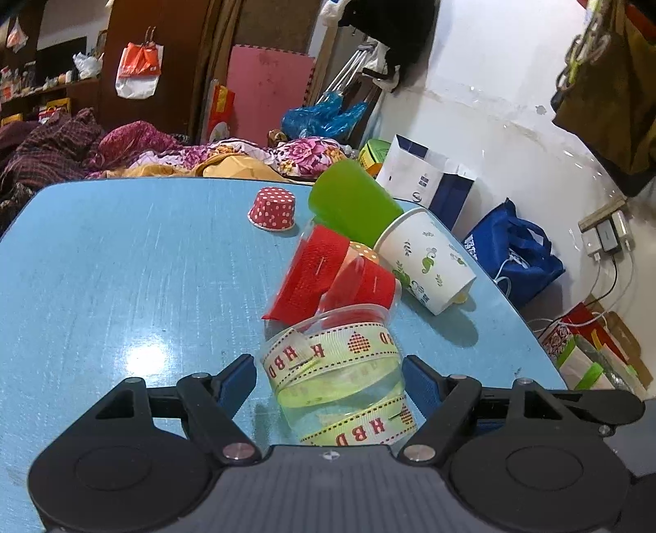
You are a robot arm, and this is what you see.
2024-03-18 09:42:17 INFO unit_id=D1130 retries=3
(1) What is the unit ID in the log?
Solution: The unit ID is D1130.
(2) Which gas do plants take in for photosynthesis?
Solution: Plants take in carbon dioxide for photosynthesis.
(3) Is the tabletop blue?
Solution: Yes, the tabletop is blue.
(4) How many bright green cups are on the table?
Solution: There is one bright green cup on the table.
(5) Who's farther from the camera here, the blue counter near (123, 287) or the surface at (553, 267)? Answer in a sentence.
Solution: Comparing the surface at (553, 267) and the blue counter near (123, 287), the more distant object is the surface at (553, 267).
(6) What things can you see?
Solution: Cups, a blue table, bags, patterned fabric, cables, a pink board and a black gripper.
